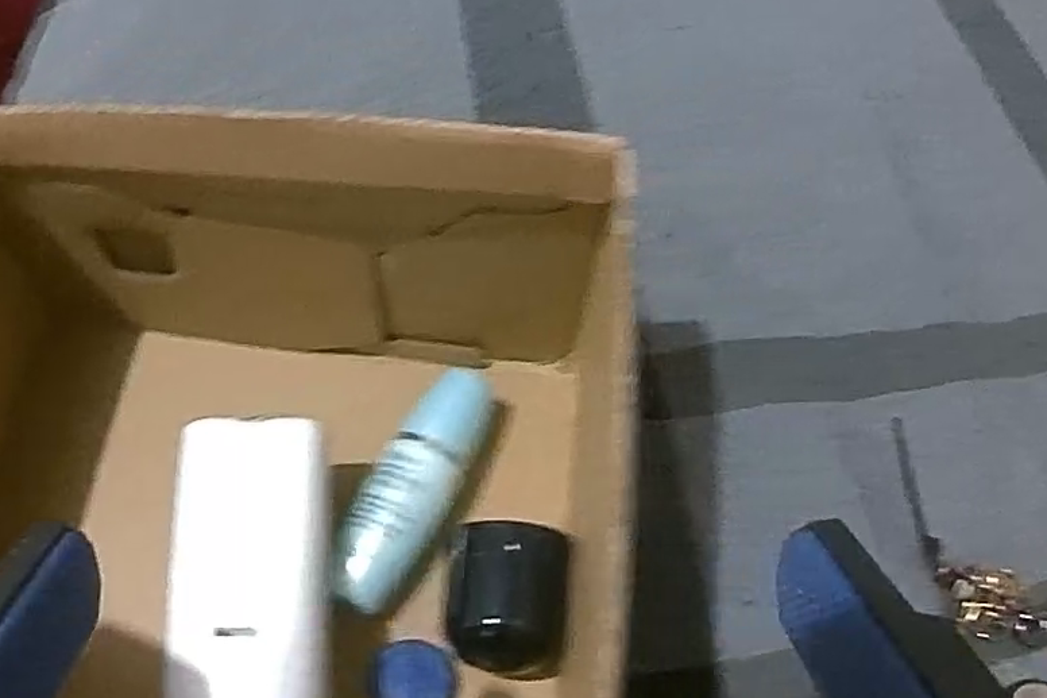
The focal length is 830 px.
### Regarding the picture, is the pale blue bottle down or up from the cardboard box seen at (x=72, y=281)?
A) up
B) down
B

### Horizontally in the photo, is the path from the pale blue bottle to the cardboard box seen at (x=72, y=281) to the right or to the left?
A) right
B) left
B

### Quick check: is the pale blue bottle less than 5 cm wide?
A) No
B) Yes
B

